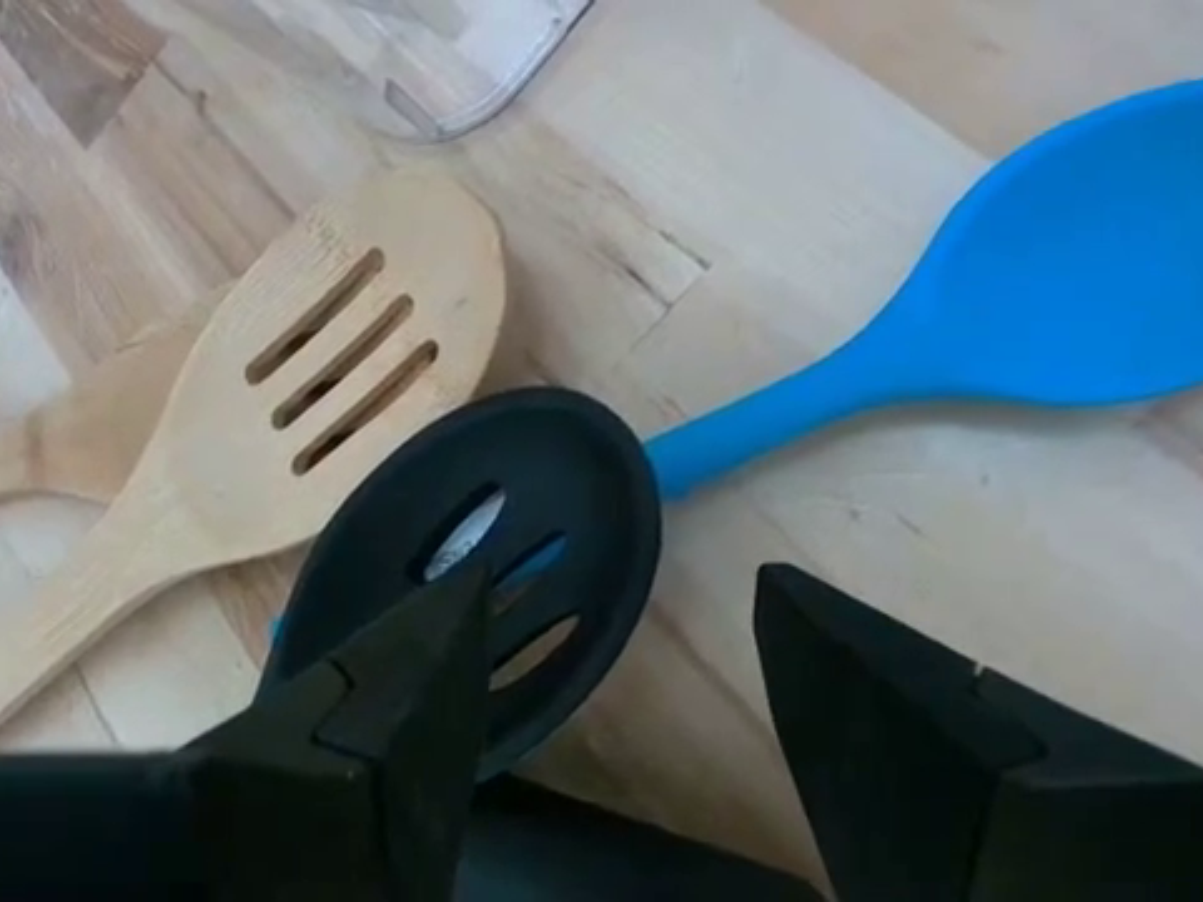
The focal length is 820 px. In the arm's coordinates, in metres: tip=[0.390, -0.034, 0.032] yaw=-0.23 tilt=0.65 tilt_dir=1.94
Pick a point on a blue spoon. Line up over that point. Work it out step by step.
Blue spoon: pixel (1136, 259)
Where the gripper would land: (652, 592)
Error right in the picture: about 0.068 m
Error up in the picture: about 0.047 m
Picture right, in the arm's axes = (cos(yaw), sin(yaw)) = (cos(-0.23), sin(-0.23)) = (0.974, -0.228)
Picture up, in the arm's axes = (-sin(yaw), cos(yaw)) = (0.228, 0.974)
Move = error right * picture right + error up * picture up = 0.068 * (0.974, -0.228) + 0.047 * (0.228, 0.974) = (0.077, 0.030) m
Target = tip + move = (0.390, -0.034) + (0.077, 0.030) = (0.467, -0.004) m
Length of the move = sqrt(0.077^2 + 0.030^2) = 0.083 m
Already lined up (within 0.02 m)? 0.083 >= 0.02, so no
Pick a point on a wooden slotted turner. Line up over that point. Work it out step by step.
Wooden slotted turner: pixel (352, 334)
Where the gripper would land: (652, 592)
Error right in the picture: about -0.065 m
Error up in the picture: about 0.051 m
Picture right, in the arm's axes = (cos(yaw), sin(yaw)) = (cos(-0.23), sin(-0.23)) = (0.974, -0.228)
Picture up, in the arm's axes = (-sin(yaw), cos(yaw)) = (0.228, 0.974)
Move = error right * picture right + error up * picture up = -0.065 * (0.974, -0.228) + 0.051 * (0.228, 0.974) = (-0.052, 0.064) m
Target = tip + move = (0.390, -0.034) + (-0.052, 0.064) = (0.338, 0.030) m
Length of the move = sqrt((-0.052)^2 + 0.064^2) = 0.082 m
Already lined up (within 0.02 m)? 0.082 >= 0.02, so no
